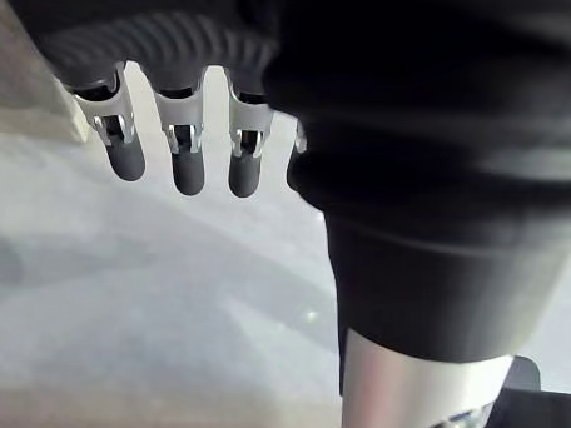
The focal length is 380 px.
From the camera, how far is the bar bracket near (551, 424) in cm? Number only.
16.1

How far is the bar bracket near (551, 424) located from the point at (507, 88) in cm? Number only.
18.0

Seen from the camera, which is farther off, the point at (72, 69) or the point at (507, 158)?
point at (72, 69)

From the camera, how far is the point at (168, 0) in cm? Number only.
6.4

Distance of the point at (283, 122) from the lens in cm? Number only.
24.3

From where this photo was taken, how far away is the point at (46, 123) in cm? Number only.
18.5

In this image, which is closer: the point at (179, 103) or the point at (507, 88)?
point at (507, 88)

